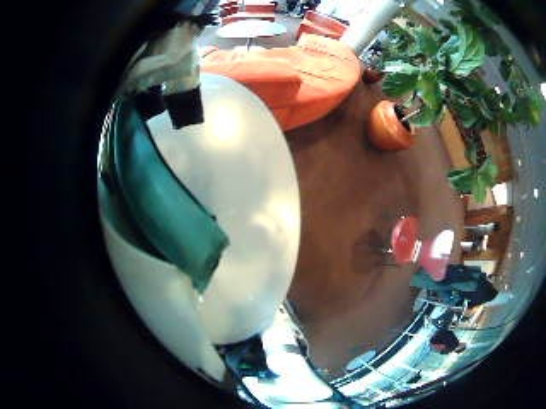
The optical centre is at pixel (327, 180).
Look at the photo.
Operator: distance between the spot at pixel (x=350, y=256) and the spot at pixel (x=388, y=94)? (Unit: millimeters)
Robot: They're about 1395mm apart.
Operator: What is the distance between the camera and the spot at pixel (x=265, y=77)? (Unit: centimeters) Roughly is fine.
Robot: The camera is 49cm from the spot at pixel (x=265, y=77).
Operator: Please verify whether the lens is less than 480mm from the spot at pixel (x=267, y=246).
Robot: Yep
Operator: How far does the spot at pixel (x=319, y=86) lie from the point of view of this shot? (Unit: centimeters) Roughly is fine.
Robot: That's 96cm.
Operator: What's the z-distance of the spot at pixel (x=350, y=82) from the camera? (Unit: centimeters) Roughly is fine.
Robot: Its depth is about 120cm.
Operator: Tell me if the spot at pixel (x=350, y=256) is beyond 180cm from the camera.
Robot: Nope
